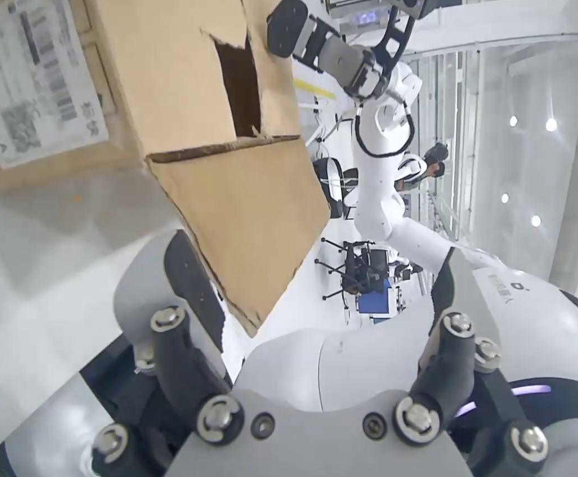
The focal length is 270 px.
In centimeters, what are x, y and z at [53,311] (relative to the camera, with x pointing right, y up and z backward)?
(-20.4, -6.4, -24.5)

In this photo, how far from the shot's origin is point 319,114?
3.453m

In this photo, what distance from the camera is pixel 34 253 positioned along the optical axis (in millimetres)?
234

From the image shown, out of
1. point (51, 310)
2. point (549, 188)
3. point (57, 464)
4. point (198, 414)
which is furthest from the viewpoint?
point (549, 188)

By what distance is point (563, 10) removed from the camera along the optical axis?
338.1 centimetres

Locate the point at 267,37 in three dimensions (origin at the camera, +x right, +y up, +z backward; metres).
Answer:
(-0.025, 0.219, -0.287)

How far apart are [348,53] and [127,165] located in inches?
10.17

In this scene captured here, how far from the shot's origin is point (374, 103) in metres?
0.367

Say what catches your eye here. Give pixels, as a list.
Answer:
- white printed label [29, 73]

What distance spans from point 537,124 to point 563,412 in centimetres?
741.0

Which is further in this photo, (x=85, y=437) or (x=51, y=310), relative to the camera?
(x=85, y=437)

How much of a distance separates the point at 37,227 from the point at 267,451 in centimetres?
27.9

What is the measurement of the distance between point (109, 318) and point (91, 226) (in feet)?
0.311

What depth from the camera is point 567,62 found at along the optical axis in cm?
414.8

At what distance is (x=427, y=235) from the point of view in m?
0.545

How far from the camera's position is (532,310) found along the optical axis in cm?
29.9

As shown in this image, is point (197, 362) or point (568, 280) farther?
point (568, 280)

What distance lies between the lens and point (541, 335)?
0.274 m
